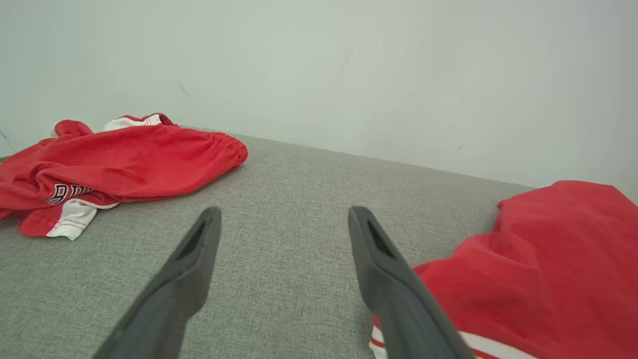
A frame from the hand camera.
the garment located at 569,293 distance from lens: 23.9 cm
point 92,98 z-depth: 61.0 cm
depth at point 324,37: 57.2 cm
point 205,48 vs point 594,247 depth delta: 30.6 cm
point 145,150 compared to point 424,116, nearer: point 145,150
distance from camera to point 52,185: 22.0 cm
